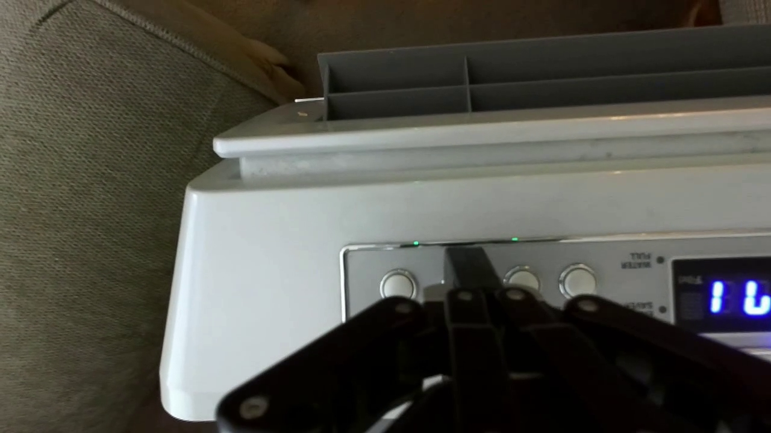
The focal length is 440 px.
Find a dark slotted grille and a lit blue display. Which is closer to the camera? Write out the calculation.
Dark slotted grille: at (541, 75), depth ≈ 24.1 cm
Lit blue display: at (732, 294), depth ≈ 17.5 cm
Comparison: 17.5 < 24.1
Closer: lit blue display
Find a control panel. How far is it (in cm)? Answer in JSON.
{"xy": [608, 252], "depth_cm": 17.9}
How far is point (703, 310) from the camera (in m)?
0.176
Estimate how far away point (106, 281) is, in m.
0.356
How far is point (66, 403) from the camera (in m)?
0.391
